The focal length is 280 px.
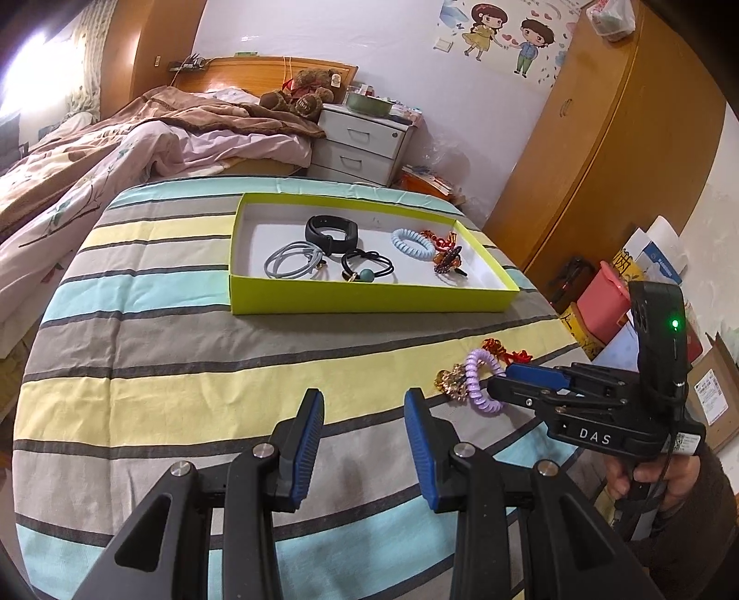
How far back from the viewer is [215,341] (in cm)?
16.9

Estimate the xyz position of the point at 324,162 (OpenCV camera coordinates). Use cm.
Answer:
(-19.4, -74.4, 115.6)

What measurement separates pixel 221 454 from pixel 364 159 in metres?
1.277

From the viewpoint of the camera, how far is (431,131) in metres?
1.316

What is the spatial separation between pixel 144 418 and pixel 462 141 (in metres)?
1.746

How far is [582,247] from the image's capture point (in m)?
0.780

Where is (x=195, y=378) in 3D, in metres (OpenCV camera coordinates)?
(-0.103, 0.034, 0.146)

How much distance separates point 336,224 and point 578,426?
292mm

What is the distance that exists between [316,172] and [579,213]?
1132mm

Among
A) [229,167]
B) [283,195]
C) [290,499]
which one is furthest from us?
[229,167]

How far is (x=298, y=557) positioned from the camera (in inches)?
3.89

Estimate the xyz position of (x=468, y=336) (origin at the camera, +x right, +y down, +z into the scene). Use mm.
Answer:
(93, 13, 250)

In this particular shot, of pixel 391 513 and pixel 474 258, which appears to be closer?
pixel 391 513

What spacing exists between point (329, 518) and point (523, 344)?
0.252 meters

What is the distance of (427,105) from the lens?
1.222 metres

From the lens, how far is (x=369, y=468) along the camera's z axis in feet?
0.477

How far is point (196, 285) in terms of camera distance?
19.5 centimetres

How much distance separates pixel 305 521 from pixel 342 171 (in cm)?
133.1

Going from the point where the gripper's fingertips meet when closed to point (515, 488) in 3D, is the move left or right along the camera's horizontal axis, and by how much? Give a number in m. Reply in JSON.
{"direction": "right", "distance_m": 0.043}

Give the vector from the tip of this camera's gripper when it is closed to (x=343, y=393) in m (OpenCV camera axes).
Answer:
(-0.014, 0.009, 0.044)

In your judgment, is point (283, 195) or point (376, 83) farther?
point (376, 83)

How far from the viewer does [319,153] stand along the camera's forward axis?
44.42 inches

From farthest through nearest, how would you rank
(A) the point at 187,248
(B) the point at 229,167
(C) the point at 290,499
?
(B) the point at 229,167 > (A) the point at 187,248 > (C) the point at 290,499

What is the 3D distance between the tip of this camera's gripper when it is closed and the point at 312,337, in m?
0.081

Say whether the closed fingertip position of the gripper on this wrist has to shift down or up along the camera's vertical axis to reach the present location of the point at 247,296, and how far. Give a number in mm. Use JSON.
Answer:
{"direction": "up", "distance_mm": 53}

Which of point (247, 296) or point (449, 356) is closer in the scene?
point (247, 296)

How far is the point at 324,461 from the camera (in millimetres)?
141
